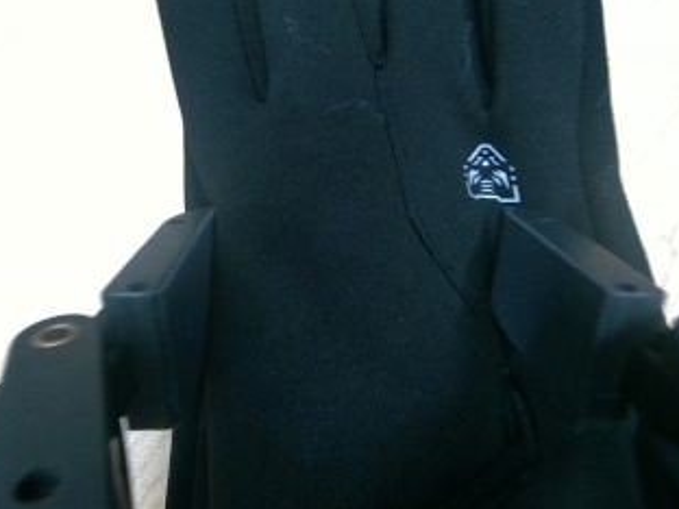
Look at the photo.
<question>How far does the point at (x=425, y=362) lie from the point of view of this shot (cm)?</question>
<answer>The point at (x=425, y=362) sits about 9.4 cm away.</answer>
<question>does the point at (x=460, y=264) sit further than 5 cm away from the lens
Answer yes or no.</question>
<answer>yes</answer>
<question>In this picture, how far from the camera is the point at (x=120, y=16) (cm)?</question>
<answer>Maybe 12.8 cm.</answer>
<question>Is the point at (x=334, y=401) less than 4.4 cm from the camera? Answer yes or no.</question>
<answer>no</answer>
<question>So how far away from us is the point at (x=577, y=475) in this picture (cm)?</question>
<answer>Approximately 9.1 cm.</answer>
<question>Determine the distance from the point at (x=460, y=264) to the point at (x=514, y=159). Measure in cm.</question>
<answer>Best guess: 2.9 cm.</answer>
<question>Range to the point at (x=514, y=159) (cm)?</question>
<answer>Somewhere near 10.8 cm.</answer>
